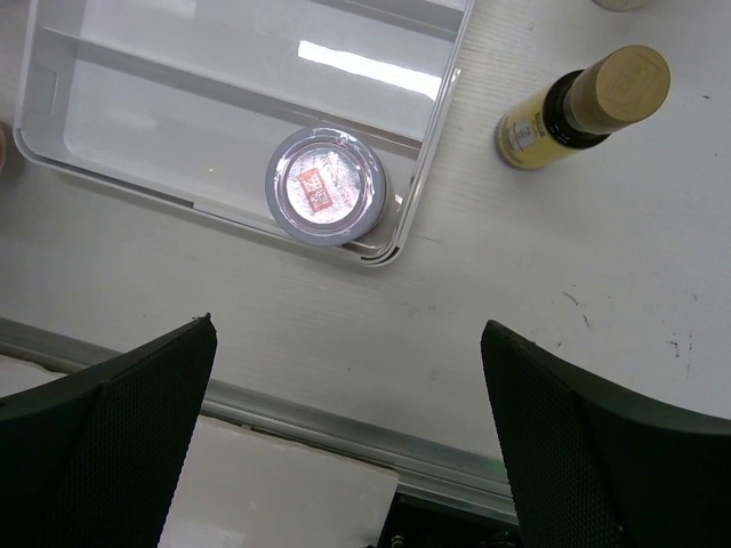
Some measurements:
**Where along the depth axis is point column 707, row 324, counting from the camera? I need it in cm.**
Estimated at 32.6 cm.

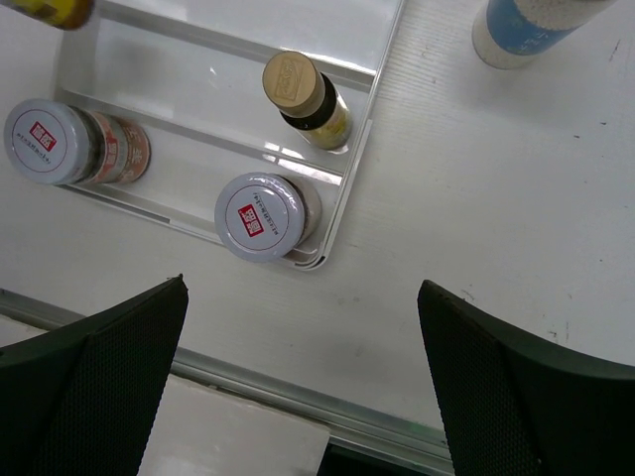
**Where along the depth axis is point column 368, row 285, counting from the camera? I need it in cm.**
Estimated at 36.8 cm.

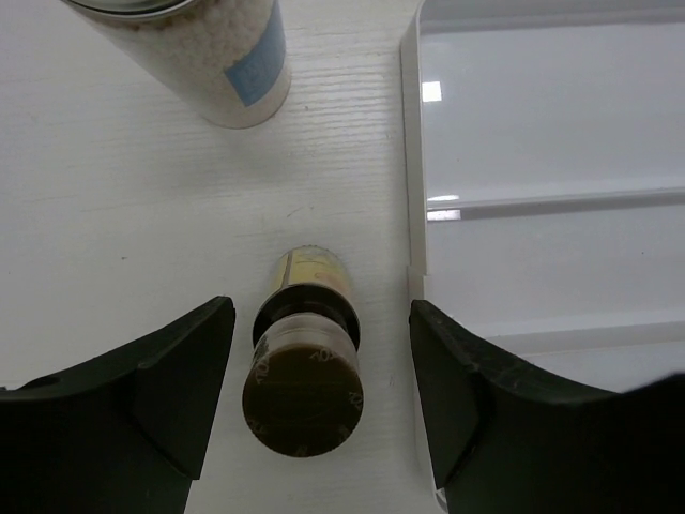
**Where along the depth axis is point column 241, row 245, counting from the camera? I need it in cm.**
Estimated at 24.0 cm.

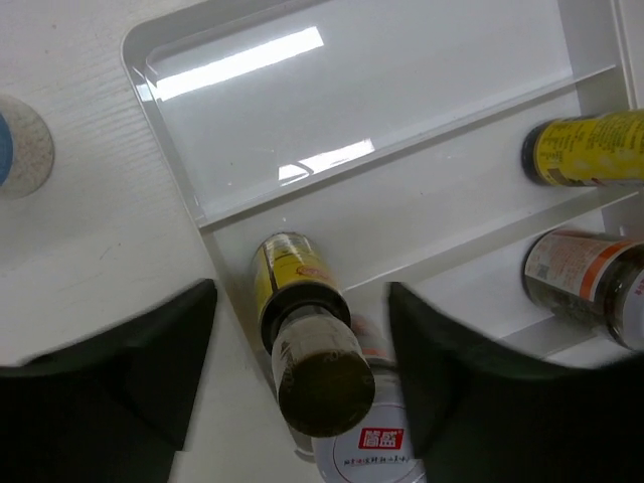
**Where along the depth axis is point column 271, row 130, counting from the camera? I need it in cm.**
Estimated at 24.0 cm.

